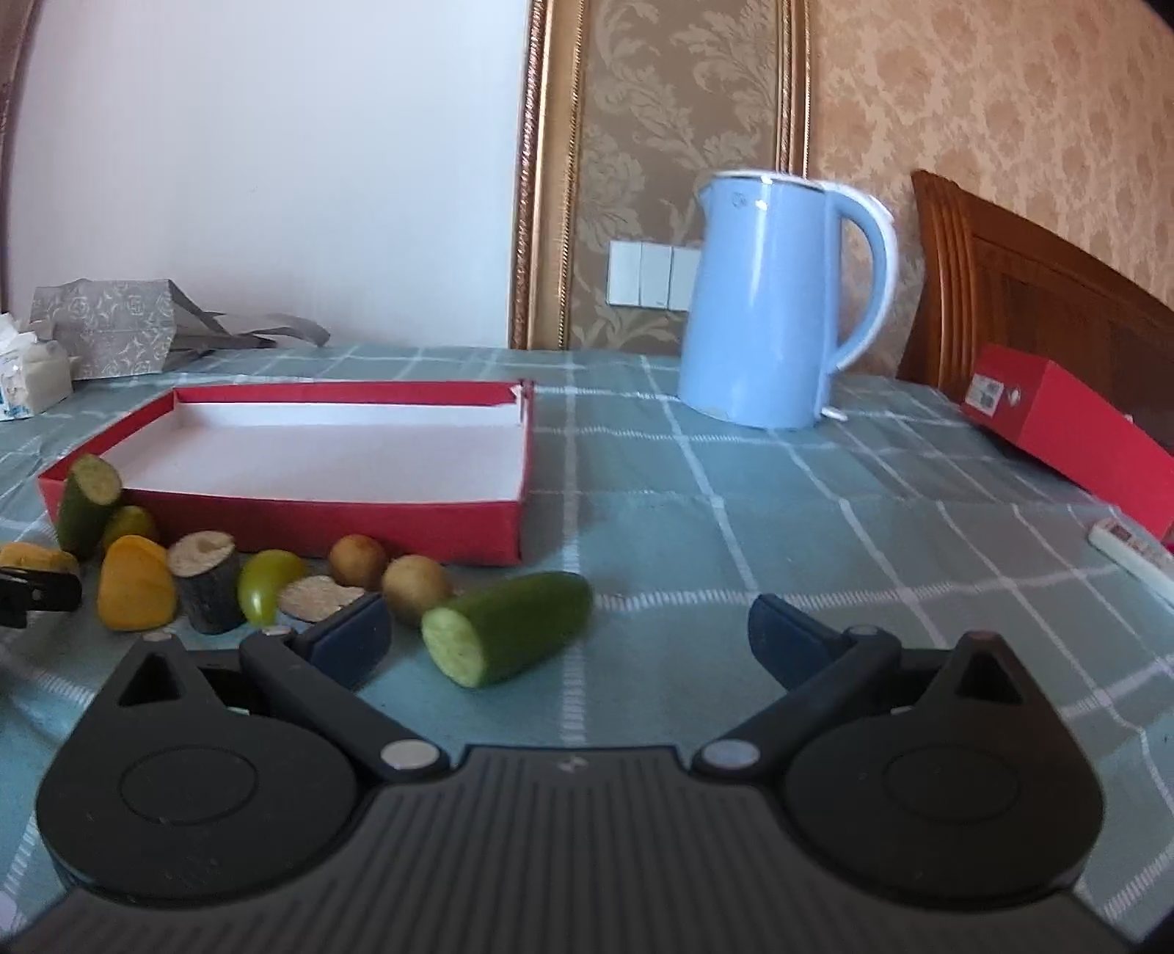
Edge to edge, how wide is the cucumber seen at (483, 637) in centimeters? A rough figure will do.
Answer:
3
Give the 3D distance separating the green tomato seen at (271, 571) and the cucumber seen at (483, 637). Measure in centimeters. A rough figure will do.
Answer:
9
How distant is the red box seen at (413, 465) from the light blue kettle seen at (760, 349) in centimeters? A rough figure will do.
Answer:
31
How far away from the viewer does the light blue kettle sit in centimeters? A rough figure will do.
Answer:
46
